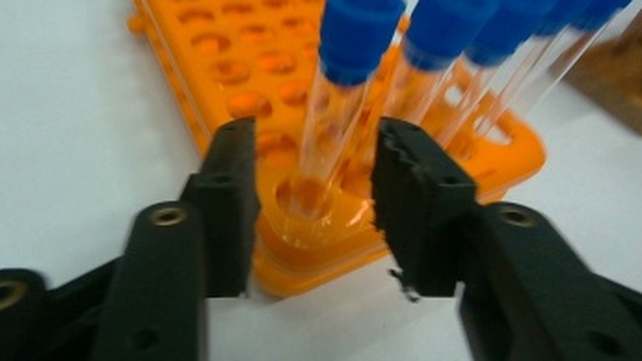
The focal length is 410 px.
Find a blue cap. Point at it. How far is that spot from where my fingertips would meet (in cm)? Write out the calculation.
Where the fingertips would meet: at (313, 165), depth ≈ 11.4 cm
Blue cap: at (365, 6), depth ≈ 7.3 cm
Ahead = object depth - fingertip depth = 7.3 - 11.4 = -4.1 cm
Right of the fingertips ≈ 0.6 cm
Down from the fingertips ≈ -3.1 cm
Distance = √(ahead² + right² + down²) = √((-4.1)² + 0.6² + (-3.1)²) = 5.2 cm
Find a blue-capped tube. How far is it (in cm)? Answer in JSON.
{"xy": [523, 2], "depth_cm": 9.9}
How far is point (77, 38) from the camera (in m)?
0.25
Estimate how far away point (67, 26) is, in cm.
26.1
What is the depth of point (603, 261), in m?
0.18
